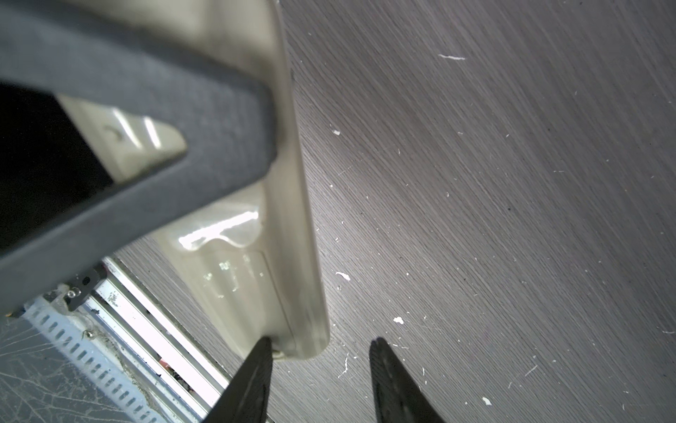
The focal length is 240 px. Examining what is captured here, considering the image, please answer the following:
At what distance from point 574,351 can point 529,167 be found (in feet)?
0.635

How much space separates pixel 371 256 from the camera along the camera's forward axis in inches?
9.58

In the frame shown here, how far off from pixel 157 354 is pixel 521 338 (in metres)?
0.407

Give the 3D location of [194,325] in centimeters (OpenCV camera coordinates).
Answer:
(-14.5, 11.8, 26.9)

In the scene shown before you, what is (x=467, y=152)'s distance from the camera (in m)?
0.221

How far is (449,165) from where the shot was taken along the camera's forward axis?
22.4 cm

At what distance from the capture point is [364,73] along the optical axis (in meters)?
0.214

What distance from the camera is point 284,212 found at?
62mm

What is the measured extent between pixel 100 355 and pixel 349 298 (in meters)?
0.299

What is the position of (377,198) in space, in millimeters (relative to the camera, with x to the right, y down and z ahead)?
(54, -14, 233)

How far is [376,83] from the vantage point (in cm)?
21.5

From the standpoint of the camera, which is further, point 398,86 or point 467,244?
point 467,244

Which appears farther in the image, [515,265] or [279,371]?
[279,371]

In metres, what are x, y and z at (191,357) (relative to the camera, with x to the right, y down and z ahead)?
(-0.152, 0.156, 0.275)

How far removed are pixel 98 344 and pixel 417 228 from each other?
0.380 m

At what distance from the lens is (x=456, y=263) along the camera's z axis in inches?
9.46

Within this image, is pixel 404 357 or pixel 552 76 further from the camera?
pixel 404 357

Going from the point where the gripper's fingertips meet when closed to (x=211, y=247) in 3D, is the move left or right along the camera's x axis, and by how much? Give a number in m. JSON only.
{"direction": "left", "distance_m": 0.029}

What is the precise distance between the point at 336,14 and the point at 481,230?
0.232m

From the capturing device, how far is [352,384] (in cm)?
27.0

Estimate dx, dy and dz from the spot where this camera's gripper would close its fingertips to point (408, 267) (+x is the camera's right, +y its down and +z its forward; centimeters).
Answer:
(9.0, 0.2, 14.9)

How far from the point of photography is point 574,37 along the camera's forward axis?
0.660 ft

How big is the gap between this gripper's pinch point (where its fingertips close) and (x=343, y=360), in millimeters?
201

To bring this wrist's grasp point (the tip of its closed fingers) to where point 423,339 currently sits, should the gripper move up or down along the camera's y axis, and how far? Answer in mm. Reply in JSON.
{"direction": "down", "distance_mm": 78}

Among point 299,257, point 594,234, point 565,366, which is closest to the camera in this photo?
point 299,257

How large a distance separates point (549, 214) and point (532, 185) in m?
0.033

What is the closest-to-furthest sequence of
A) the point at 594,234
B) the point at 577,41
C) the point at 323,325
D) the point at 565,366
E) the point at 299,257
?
1. the point at 299,257
2. the point at 323,325
3. the point at 577,41
4. the point at 594,234
5. the point at 565,366
